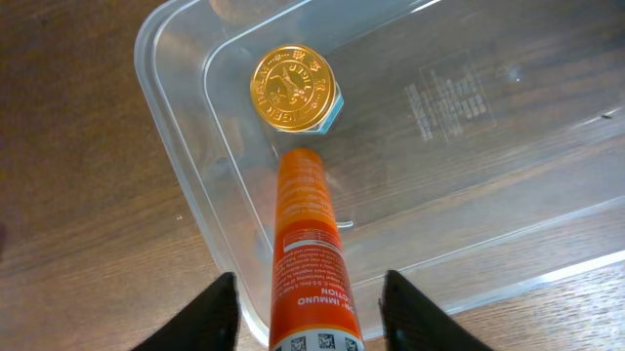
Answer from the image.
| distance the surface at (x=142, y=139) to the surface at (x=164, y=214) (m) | 0.054 |
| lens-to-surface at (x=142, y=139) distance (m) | 0.219 |
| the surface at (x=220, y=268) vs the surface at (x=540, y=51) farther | surface at (x=220, y=268) |
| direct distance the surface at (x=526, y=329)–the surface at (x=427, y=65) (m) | 0.176 |
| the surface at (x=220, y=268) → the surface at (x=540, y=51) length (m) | 0.242 |
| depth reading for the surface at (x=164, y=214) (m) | 0.222 |
